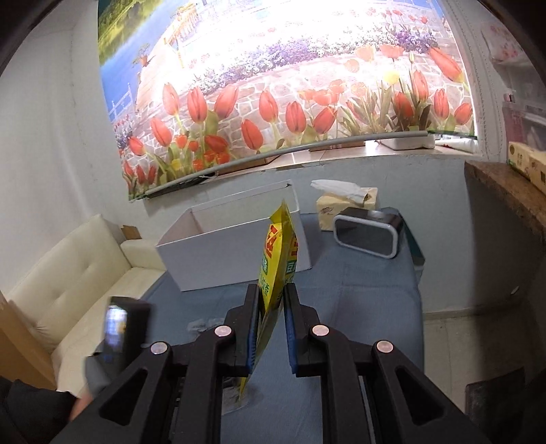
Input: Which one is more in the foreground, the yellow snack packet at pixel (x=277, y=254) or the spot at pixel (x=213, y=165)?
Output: Looks like the yellow snack packet at pixel (x=277, y=254).
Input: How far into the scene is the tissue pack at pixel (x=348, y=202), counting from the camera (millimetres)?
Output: 411 mm or so.
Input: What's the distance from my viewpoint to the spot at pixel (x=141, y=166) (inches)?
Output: Close to 30.5 in.
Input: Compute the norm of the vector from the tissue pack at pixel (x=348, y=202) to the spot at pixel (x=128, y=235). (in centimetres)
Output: ~144.9 cm
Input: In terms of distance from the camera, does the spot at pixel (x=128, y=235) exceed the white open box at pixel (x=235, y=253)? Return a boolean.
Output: true
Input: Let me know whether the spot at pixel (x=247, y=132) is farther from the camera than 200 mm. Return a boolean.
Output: true
